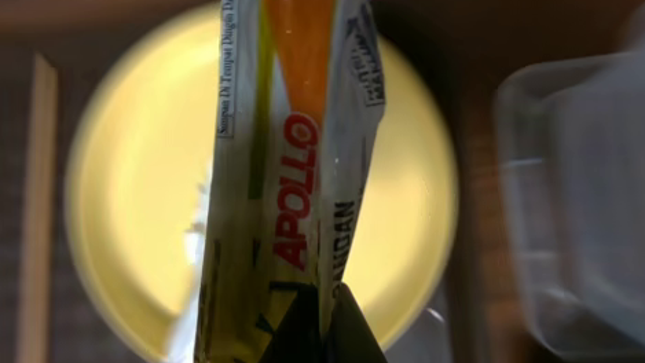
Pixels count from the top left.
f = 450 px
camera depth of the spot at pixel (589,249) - 21 cm
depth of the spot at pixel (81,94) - 24 cm
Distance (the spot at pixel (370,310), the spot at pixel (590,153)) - 13 cm
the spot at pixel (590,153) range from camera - 21 cm
